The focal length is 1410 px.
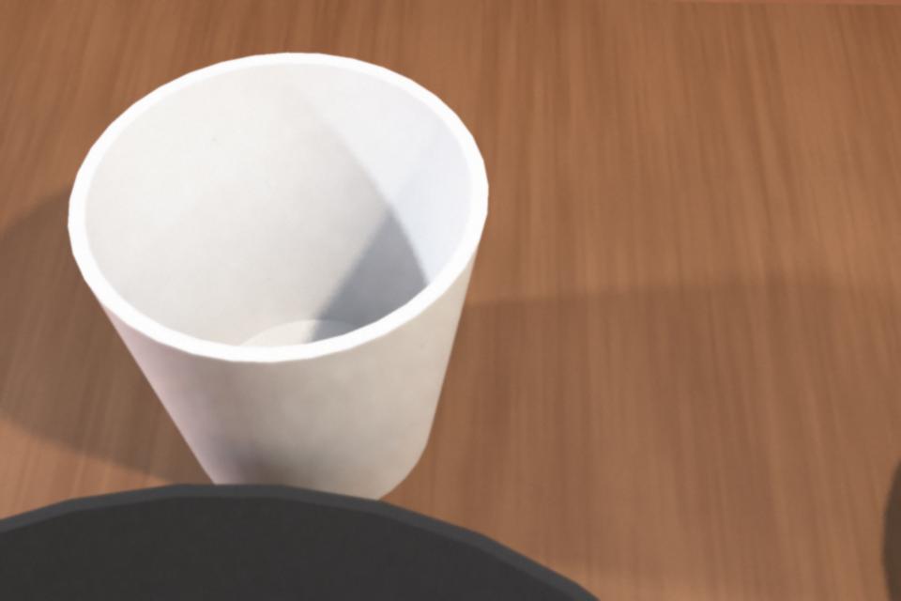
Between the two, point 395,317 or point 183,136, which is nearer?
point 395,317

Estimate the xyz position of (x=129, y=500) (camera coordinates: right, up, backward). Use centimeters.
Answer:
(-6.4, -4.0, -28.0)

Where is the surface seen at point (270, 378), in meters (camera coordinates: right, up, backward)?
(-0.034, -0.015, -0.265)

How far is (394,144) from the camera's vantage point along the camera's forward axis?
0.32 metres

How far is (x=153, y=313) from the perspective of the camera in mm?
316

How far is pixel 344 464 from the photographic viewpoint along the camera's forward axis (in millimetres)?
305

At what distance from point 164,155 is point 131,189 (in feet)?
0.04

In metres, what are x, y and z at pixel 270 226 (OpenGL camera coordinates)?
(-0.043, 0.018, -0.338)

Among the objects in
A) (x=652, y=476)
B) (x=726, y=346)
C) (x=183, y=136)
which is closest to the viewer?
(x=183, y=136)

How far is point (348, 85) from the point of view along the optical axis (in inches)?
12.25

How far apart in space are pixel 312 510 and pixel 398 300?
0.08 metres

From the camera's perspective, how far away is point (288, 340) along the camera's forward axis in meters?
0.36

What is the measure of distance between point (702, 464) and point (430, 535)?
89mm

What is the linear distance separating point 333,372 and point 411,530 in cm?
3.6

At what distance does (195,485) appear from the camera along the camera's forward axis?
28.2 centimetres

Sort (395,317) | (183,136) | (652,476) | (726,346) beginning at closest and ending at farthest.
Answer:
(395,317) < (183,136) < (652,476) < (726,346)

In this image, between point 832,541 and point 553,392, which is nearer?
point 832,541

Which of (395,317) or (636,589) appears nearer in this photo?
(395,317)

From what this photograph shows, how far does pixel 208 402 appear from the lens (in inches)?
11.00

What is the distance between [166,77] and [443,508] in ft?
0.56

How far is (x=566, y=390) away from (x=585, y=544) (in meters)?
0.04

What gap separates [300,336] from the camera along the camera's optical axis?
357mm

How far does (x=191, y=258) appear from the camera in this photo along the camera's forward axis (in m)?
0.33
